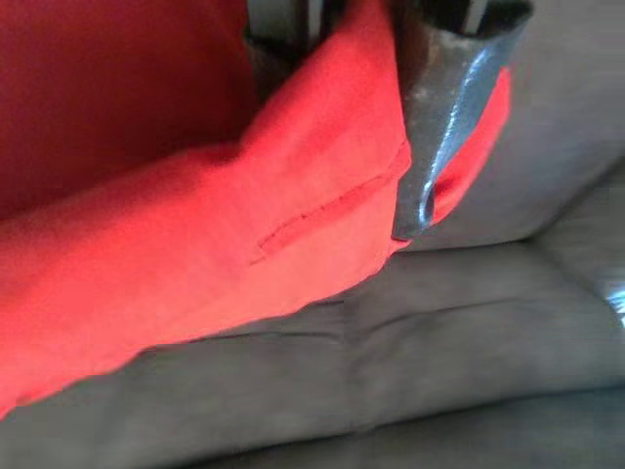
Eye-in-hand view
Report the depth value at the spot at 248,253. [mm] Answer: 63 mm.
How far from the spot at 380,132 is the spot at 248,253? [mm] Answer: 28 mm.
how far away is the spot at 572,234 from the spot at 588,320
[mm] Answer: 196 mm.
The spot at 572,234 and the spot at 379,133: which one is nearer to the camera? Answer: The spot at 379,133.
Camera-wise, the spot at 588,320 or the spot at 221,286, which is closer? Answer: The spot at 221,286.
